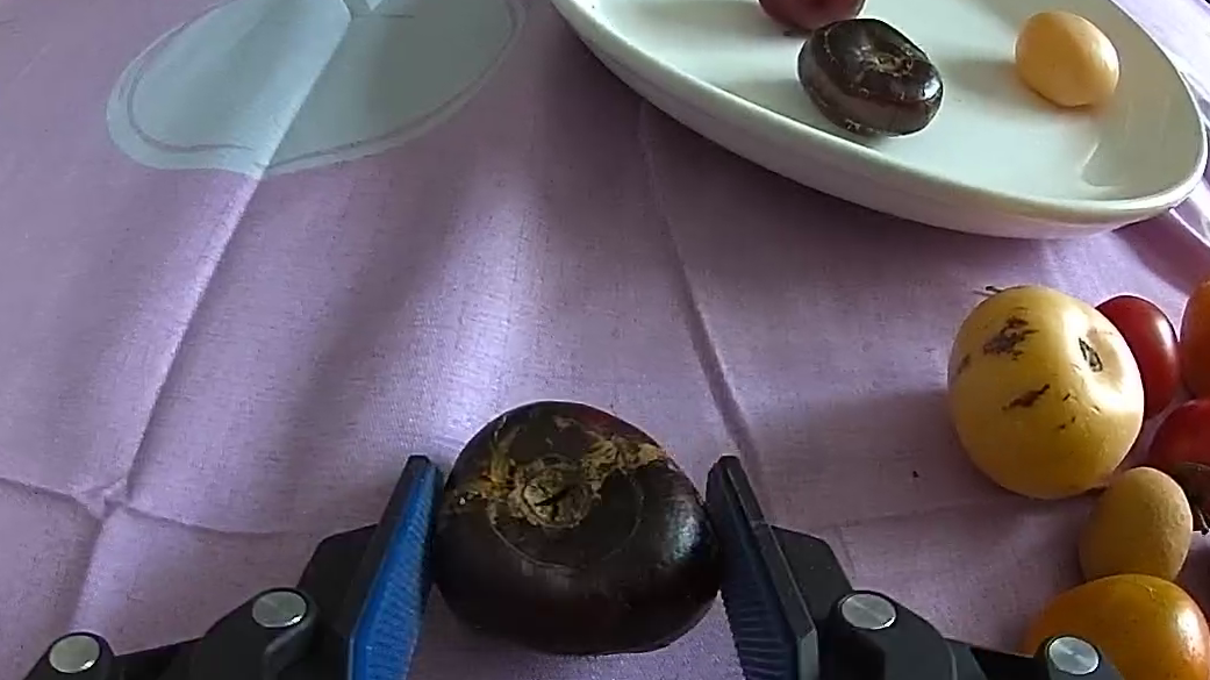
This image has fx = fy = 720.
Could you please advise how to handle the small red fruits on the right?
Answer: Gently, to avoid bruising them.
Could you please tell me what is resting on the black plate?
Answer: The plate is white, not black; fruits are on it.
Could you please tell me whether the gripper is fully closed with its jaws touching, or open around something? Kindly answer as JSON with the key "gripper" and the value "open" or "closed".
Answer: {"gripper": "open"}
Find the depth of the dark brown flattish fruit located at <578, 548>.
Answer: It's roughly 0.101m from the lens.
Please compute the straight-line distance between the purple tablecloth located at <167, 340> and the dark brown flattish fruit located at <578, 548>.
Answer: Around 0.116m, point to point.
For my lab report, what is the width of the dark brown flattish fruit located at <578, 548>?
Answer: It measures about 0.043m.
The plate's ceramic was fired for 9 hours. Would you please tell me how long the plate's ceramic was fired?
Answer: The plate's ceramic was fired for 9 hours.
depth of the purple tablecloth located at <167, 340>
Answer: Its depth is about 0.154m.
